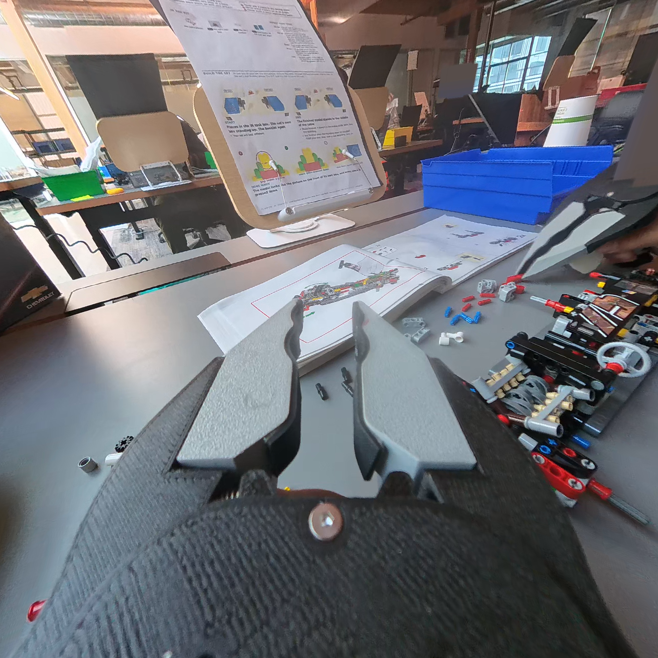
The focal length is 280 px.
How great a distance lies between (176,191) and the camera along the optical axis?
4.458ft

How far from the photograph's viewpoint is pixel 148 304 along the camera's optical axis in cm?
40.7

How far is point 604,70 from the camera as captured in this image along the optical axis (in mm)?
4354

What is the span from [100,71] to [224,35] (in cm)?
101.1

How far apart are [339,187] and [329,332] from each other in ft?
1.222

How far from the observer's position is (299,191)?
493 mm

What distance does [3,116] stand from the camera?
4.340m

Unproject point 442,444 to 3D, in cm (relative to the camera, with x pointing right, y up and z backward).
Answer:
(2.7, -2.8, -6.7)

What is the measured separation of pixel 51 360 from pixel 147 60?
138.9 cm

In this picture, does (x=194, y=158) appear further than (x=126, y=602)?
Yes

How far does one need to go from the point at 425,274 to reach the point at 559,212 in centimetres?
18.0

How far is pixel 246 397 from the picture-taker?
0.079 meters

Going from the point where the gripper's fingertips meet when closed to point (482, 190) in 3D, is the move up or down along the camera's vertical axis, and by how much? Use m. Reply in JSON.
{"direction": "up", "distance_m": 0.264}

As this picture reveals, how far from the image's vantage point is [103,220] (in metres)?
1.423

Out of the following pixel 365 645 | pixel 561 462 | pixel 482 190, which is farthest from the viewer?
pixel 482 190

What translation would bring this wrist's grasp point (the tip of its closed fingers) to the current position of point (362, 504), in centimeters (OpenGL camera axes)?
(0.7, -4.8, 10.0)

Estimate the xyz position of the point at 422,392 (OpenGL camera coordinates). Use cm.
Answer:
(2.7, -1.9, -8.1)

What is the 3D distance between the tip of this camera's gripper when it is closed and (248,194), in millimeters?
388

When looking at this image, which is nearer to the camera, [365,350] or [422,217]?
[365,350]

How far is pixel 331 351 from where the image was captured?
262 mm

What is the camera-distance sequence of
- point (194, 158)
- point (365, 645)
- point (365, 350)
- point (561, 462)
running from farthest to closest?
point (194, 158) → point (561, 462) → point (365, 350) → point (365, 645)

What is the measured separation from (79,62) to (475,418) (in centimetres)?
163.3

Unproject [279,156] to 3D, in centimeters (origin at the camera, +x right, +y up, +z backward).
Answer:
(-8.6, 30.1, -48.1)

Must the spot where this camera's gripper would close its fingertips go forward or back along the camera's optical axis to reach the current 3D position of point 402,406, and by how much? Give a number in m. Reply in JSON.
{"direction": "back", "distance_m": 0.076}

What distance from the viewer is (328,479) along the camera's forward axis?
0.175 metres

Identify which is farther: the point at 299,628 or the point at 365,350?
the point at 365,350

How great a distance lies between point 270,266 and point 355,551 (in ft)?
1.518
